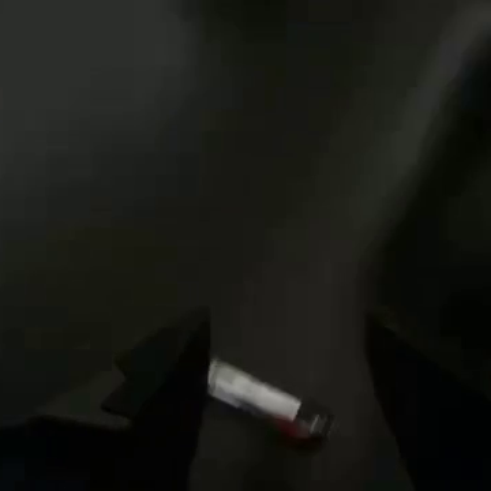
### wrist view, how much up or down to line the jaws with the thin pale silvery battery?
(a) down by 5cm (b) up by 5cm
a

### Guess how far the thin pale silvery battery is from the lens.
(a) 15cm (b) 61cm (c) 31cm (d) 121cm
a

